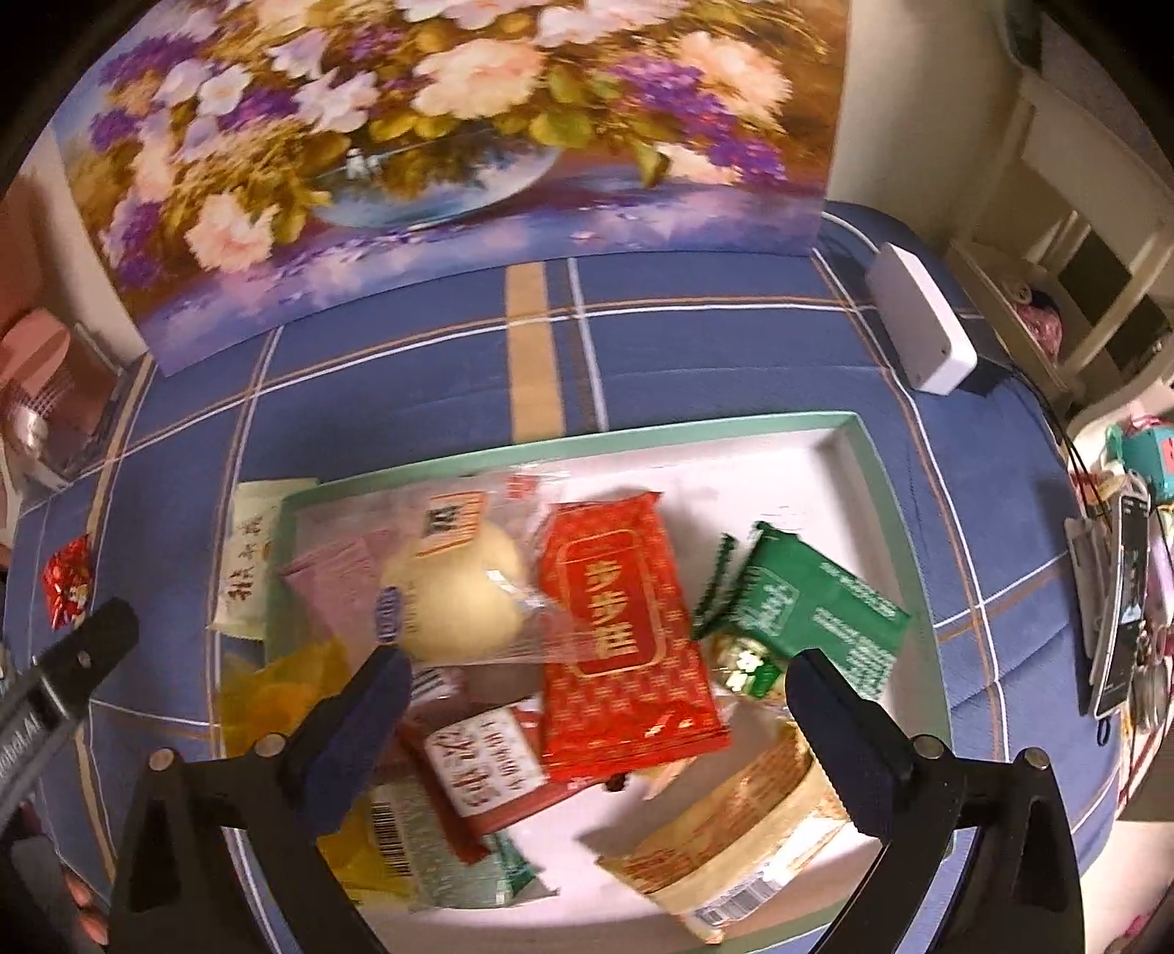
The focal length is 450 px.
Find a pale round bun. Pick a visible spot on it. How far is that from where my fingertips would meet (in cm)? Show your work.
Where the fingertips would meet: pixel (597, 639), depth ~ 12.9 cm
Pale round bun: pixel (458, 614), depth ~ 13.5 cm
Ahead = object depth - fingertip depth = 13.5 - 12.9 = 0.6 cm
Right of the fingertips ~ -4.3 cm
Down from the fingertips ~ -0.5 cm
Total distance = sqrt(ahead**2 + right**2 + down**2) = sqrt(0.6**2 + (-4.3)**2 + (-0.5)**2) = 4.4 cm
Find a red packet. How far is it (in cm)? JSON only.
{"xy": [633, 707], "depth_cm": 13.8}
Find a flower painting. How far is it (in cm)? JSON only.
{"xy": [266, 200], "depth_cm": 18.8}
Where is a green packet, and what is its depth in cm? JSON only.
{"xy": [792, 601], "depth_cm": 14.0}
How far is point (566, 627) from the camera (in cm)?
15.8
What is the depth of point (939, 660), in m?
0.15
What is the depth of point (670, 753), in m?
0.13
